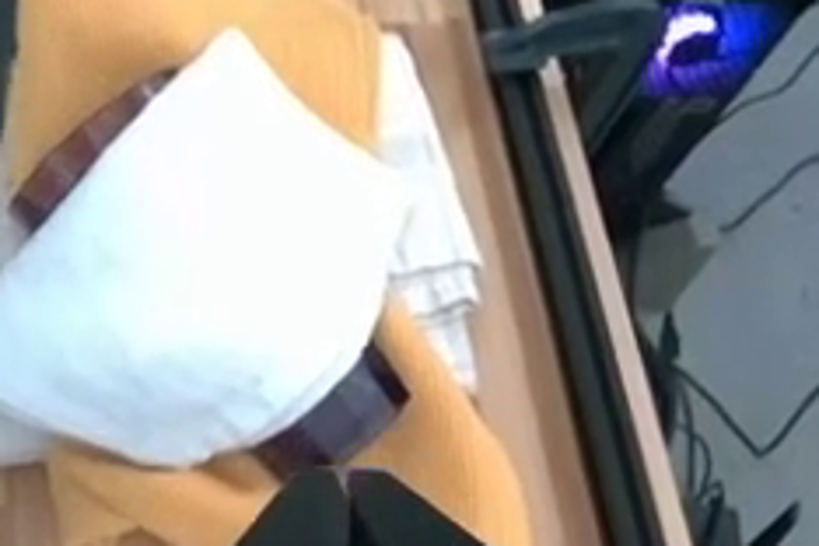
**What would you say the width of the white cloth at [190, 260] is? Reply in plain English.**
Measured across, the white cloth at [190, 260] comes to 0.12 m.

